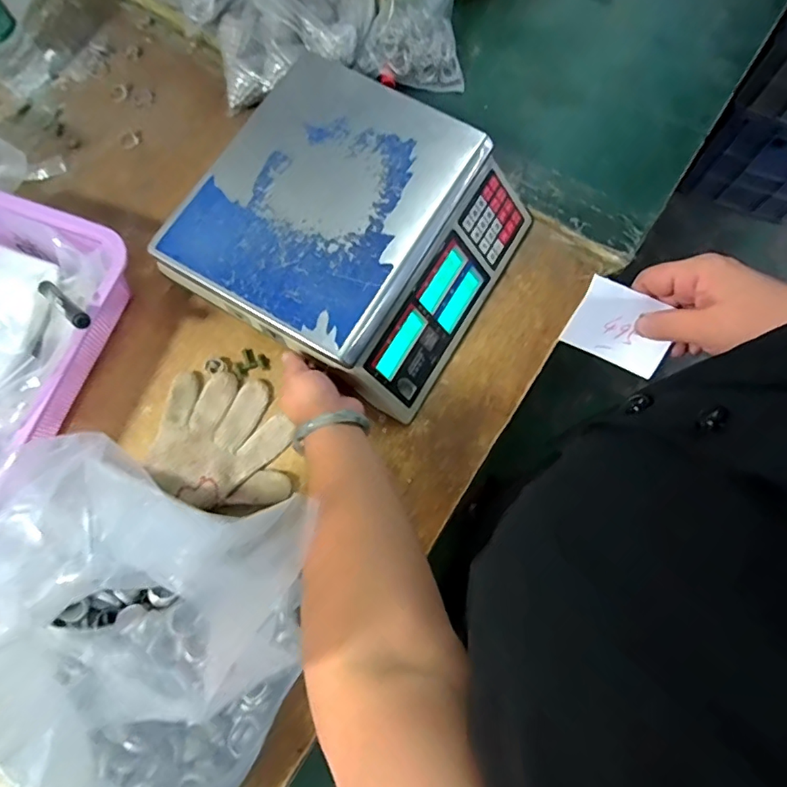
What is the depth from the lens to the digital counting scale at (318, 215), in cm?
54.1
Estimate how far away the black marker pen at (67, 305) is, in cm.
51.2
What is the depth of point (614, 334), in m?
0.373
